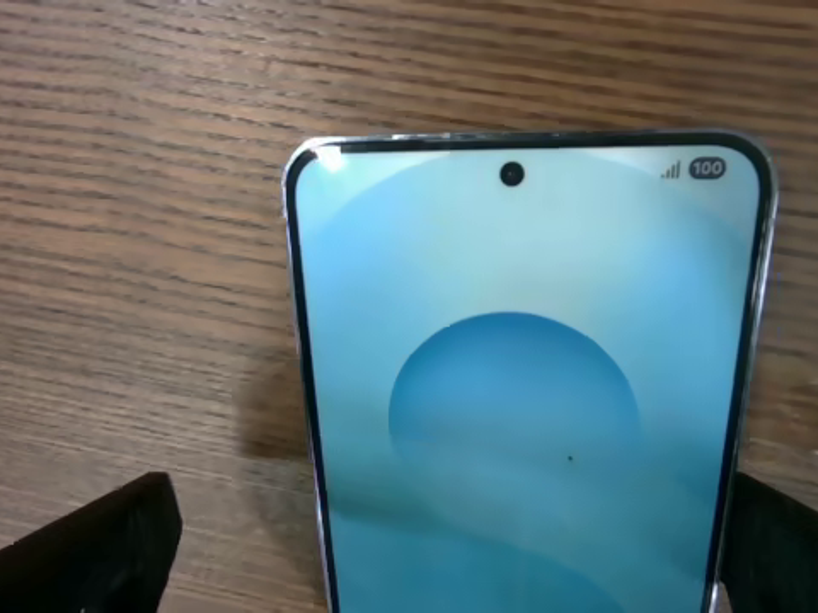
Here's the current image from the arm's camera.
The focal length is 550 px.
* **gripper tip distance to the phone at x=520, y=392:** 2.5 cm.
